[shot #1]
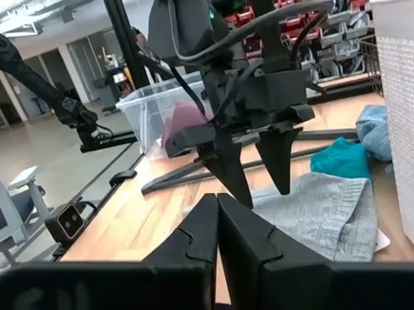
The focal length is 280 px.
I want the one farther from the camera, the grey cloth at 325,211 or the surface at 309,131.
The surface at 309,131.
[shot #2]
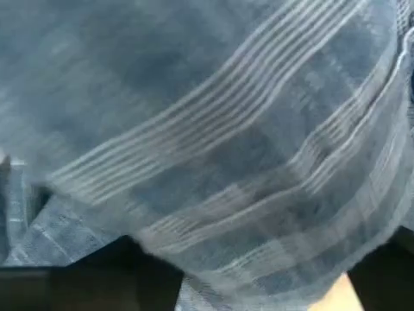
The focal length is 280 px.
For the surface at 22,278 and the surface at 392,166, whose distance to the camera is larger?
The surface at 392,166.
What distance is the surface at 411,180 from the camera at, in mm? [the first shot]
234 millimetres.
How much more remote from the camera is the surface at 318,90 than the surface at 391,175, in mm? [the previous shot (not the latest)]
351 millimetres.
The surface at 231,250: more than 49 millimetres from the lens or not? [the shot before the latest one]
Yes.
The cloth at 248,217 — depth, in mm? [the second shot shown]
57 millimetres.
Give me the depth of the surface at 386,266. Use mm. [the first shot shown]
35 millimetres.
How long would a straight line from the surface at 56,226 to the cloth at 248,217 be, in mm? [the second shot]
96 millimetres.
